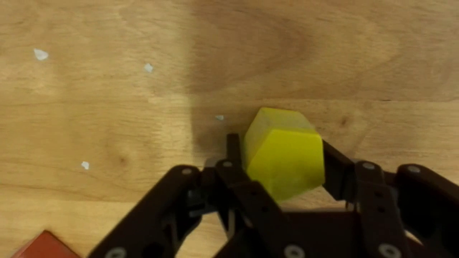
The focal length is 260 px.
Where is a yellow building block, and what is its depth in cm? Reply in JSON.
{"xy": [287, 157], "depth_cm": 13.0}
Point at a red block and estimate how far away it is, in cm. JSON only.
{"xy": [45, 247], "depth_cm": 19.5}
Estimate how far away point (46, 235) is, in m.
0.20
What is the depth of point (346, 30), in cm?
14.8
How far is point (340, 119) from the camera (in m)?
0.16
